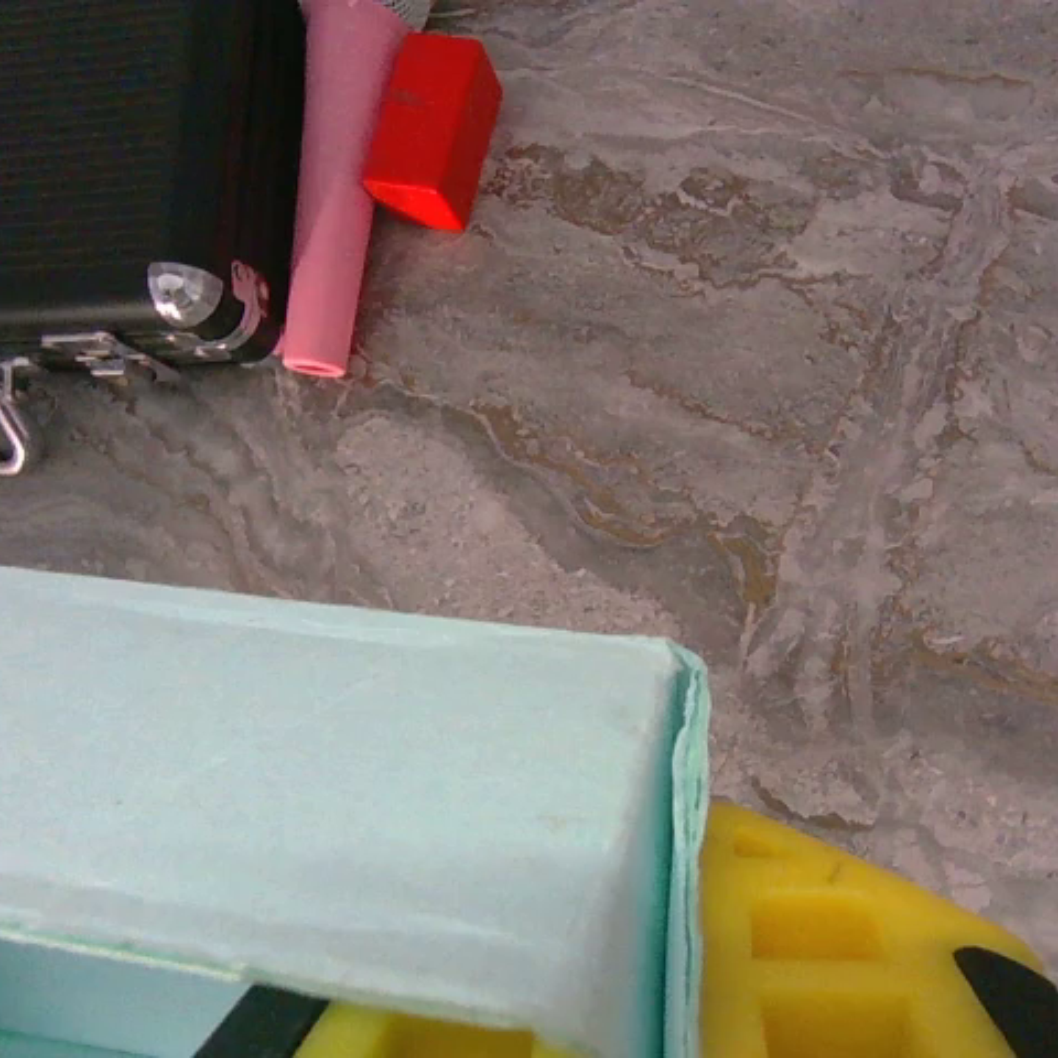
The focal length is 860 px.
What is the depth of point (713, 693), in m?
0.284
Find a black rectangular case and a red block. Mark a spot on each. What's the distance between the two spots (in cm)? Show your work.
Black rectangular case: pixel (115, 137), depth ≈ 27.5 cm
Red block: pixel (439, 115), depth ≈ 29.9 cm
Difference across the image ≈ 10.1 cm
Depth difference = 29.9 - 27.5 = 2.4 cm
Distance = √(difference across the image² + depth difference²) = √(10.1² + 2.4²) = 10.4 cm
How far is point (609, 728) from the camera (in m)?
0.068
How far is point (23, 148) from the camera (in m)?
0.280
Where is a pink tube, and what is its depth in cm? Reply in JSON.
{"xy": [355, 34], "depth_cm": 30.2}
